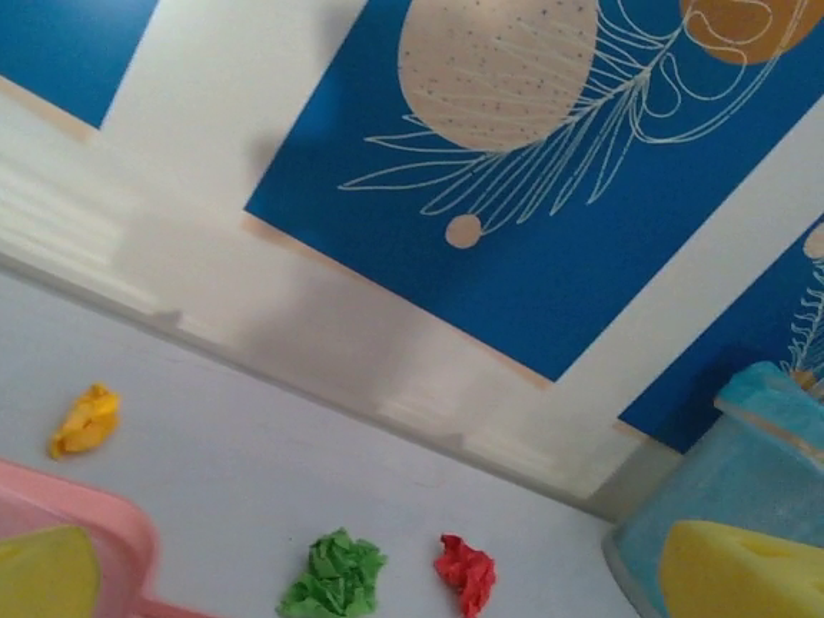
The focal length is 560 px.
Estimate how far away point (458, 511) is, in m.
0.56
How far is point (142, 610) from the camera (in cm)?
26.0
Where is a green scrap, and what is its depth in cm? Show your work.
Location: (335, 587)
Endpoints: (306, 569), (377, 604)
Apparent size = sqrt((377 - 306)^2 + (604 - 569)^2) = 79 px
Actual size: about 5.1 cm
Distance from the camera = focal length * actual size / apparent size = 560 * 5.1 / 79 = 36.2 cm
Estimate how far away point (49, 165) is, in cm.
43.4
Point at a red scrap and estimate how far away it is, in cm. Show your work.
Location: (467, 568)
Endpoints: (447, 533), (486, 604)
Apparent size = sqrt((486 - 447)^2 + (604 - 533)^2) = 81 px
Actual size: about 6.5 cm
Distance from the camera = focal length * actual size / apparent size = 560 * 6.5 / 81 = 44.9 cm
